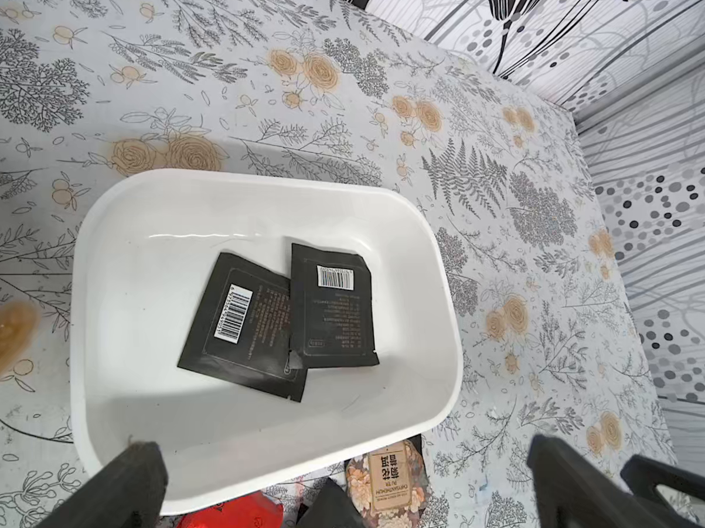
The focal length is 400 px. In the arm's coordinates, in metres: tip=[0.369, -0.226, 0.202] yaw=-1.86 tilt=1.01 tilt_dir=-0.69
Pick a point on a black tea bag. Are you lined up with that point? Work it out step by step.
Black tea bag: pixel (235, 348)
Going straight down, the gripper lands at: (178, 437)
Error right in the image ≈ 0.029 m
Error up in the image ≈ 0.050 m
Image right, in the arm's axes = (cos(yaw), sin(yaw)) = (cos(-1.86), sin(-1.86)) = (-0.285, -0.958)
Image up, in the arm's axes = (-sin(yaw), cos(yaw)) = (0.958, -0.285)
Move = error right × image right + error up × image up = 0.029 × (-0.285, -0.958) + 0.050 × (0.958, -0.285) = (0.040, -0.042) m
Goal = tip + move = (0.369, -0.226) + (0.040, -0.042) = (0.409, -0.268) m
Length of the move = √(0.040² + (-0.042)²) = 0.058 m
Lined up (within 0.02 m)? 0.058 ≥ 0.02, so no
